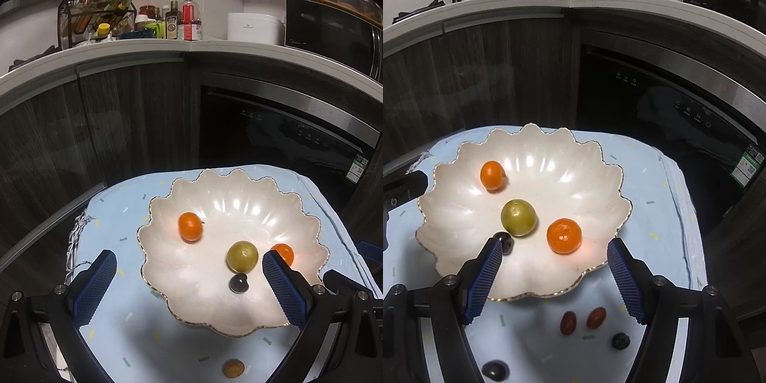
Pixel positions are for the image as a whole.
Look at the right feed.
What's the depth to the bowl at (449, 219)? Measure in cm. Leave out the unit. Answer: 26.2
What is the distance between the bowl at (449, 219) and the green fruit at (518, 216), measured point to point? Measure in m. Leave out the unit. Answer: 0.113
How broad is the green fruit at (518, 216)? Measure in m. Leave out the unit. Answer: 0.050
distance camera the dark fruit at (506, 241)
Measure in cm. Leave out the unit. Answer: 23.9
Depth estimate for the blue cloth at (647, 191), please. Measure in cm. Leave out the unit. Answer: 31.6
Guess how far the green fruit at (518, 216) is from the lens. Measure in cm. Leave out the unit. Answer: 24.3
